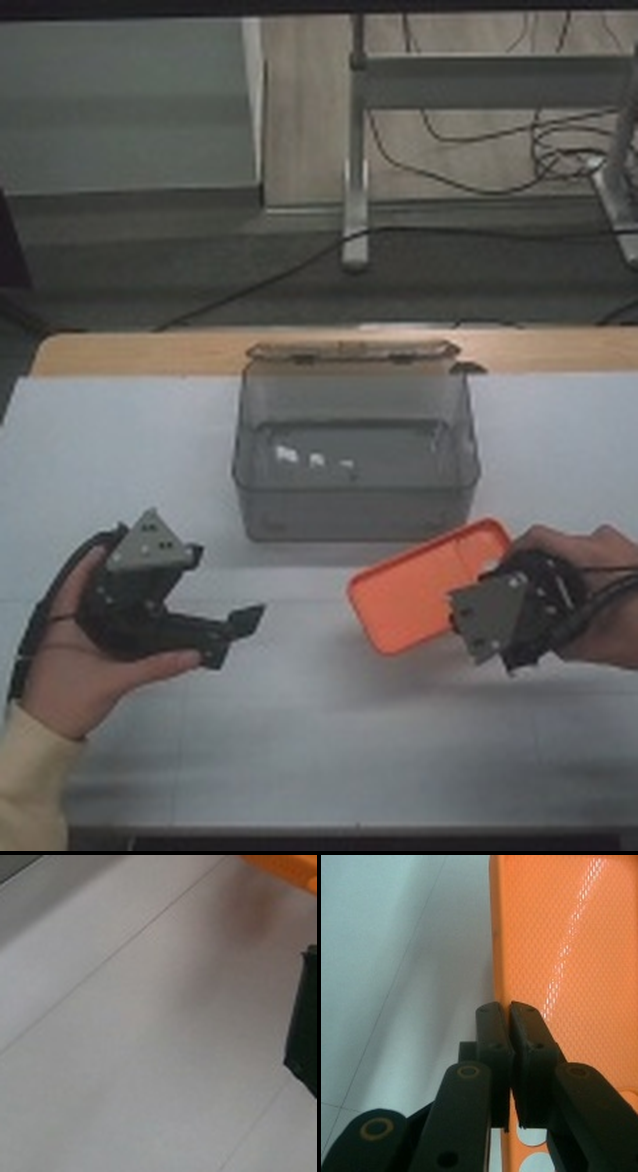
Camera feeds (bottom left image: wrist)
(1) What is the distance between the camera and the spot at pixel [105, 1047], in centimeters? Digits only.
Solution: 21.3
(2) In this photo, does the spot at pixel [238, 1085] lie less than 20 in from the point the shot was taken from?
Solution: Yes.
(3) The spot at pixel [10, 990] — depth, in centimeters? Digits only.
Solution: 21.5
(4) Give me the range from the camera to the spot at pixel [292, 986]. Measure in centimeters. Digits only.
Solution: 25.8
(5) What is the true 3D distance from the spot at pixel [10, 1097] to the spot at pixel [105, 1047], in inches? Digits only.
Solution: 1.8
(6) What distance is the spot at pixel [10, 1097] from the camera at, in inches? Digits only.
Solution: 7.5
